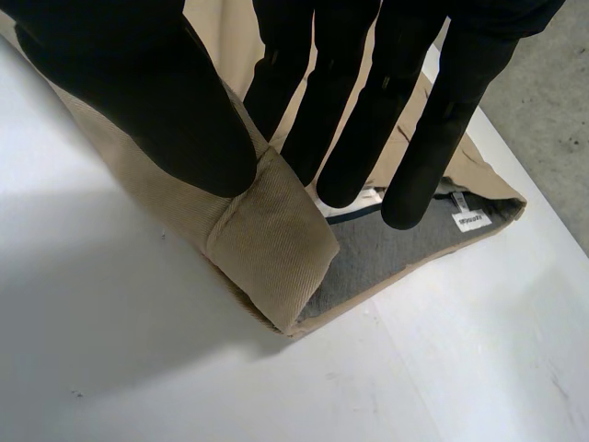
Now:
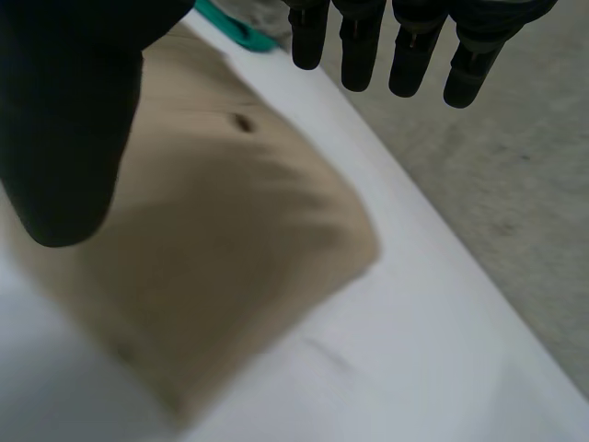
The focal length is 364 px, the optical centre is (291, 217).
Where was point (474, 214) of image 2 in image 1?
[537, 129]
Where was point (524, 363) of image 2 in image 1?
[571, 275]
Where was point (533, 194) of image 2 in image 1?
out of view
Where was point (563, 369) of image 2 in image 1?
out of view
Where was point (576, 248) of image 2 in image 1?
out of view
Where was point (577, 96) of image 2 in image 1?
out of view
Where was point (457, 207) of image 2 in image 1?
[518, 122]
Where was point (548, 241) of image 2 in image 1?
out of view
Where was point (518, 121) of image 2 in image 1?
out of view
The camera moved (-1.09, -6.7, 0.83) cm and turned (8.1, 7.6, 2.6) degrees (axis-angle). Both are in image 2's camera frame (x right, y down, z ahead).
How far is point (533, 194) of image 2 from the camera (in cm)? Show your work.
Same point in image 1: out of view, so can't triangulate
Depth by eye ≈ 58.9 cm
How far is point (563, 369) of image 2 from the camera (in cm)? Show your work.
Same point in image 1: out of view, so can't triangulate
Depth by eye ≈ 57.0 cm
